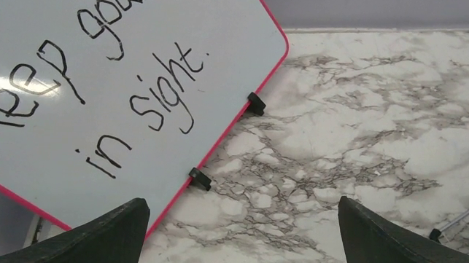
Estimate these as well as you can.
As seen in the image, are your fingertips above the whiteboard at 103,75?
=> no
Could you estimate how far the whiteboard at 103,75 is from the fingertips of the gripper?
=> 11.5 inches
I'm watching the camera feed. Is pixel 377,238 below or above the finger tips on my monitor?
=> below
